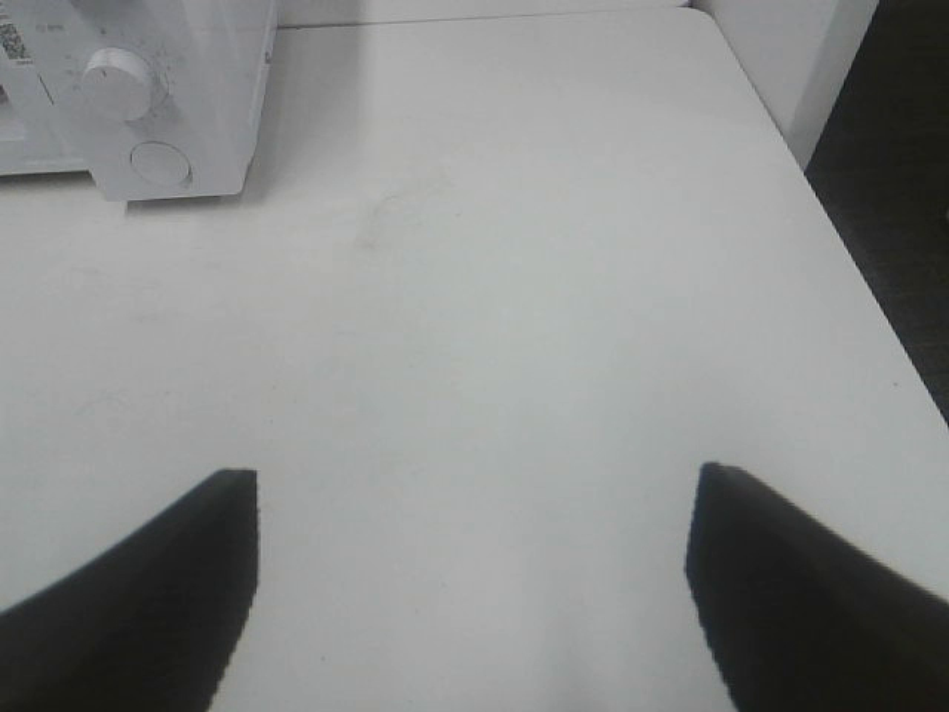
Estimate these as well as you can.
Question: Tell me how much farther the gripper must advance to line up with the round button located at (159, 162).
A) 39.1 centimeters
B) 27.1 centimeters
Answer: A)

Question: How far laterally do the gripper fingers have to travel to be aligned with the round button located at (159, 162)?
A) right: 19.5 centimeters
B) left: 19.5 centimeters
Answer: B)

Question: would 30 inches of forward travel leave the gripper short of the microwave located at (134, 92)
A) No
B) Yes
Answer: A)

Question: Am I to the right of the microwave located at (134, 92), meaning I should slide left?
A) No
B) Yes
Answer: B)

